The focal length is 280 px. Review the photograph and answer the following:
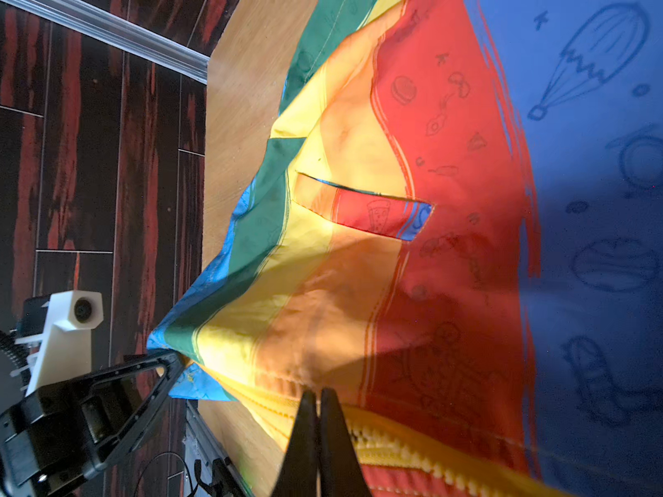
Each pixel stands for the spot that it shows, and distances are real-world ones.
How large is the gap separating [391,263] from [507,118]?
0.079m

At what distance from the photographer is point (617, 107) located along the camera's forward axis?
9.8 cm

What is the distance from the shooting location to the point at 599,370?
100mm

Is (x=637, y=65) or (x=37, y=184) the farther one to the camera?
(x=37, y=184)

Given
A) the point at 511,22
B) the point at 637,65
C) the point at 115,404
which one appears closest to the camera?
the point at 637,65

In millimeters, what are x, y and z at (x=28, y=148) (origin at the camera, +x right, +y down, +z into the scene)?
(-538, -167, 461)

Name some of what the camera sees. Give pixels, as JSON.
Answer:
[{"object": "yellow zipper", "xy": [406, 456]}]

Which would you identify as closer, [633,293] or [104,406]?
[633,293]

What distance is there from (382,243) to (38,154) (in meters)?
0.654

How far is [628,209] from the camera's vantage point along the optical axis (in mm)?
96

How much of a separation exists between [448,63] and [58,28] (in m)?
0.740

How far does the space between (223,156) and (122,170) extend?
24.4 cm

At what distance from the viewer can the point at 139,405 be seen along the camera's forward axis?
0.218 metres

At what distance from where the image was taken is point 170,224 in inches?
24.00

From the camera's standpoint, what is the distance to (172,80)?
61.9 cm

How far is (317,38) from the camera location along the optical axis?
0.242 metres

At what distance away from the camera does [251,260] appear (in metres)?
0.242

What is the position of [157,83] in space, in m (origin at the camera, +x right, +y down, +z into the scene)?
(-0.393, -0.348, 0.599)
